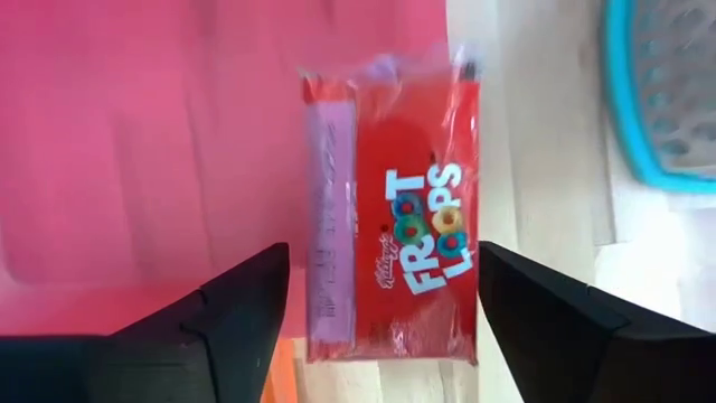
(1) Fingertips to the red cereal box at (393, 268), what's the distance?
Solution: 0.027m
